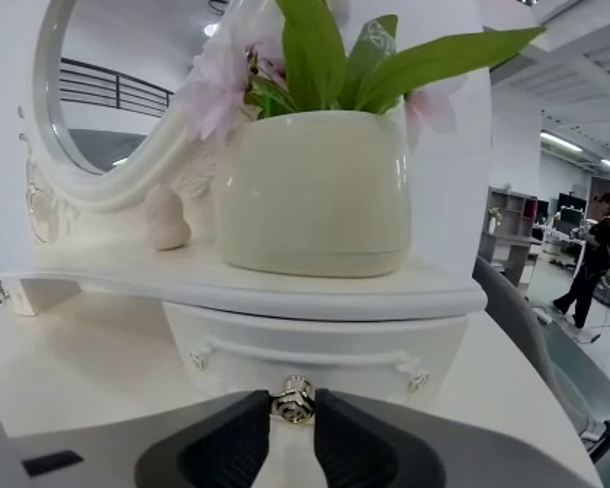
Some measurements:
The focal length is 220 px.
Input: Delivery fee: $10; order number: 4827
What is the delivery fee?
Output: $10
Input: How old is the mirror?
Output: Can't tell from the photo.
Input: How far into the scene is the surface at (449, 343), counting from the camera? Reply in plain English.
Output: The surface at (449, 343) appears at a camera distance of 104 mm.
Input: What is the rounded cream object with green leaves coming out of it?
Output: It is a flower pot or vase.
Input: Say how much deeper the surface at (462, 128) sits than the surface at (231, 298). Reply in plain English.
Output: The surface at (462, 128) is more remote from the camera than the surface at (231, 298) by 114 mm.
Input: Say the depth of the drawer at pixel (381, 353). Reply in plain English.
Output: The estimated depth of the drawer at pixel (381, 353) from the camera is 100 mm.
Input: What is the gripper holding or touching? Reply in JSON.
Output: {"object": "drawer knob"}
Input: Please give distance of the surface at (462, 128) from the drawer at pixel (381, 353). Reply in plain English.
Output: Measured in 3D, the distance from the surface at (462, 128) to the drawer at pixel (381, 353) is 262 mm.
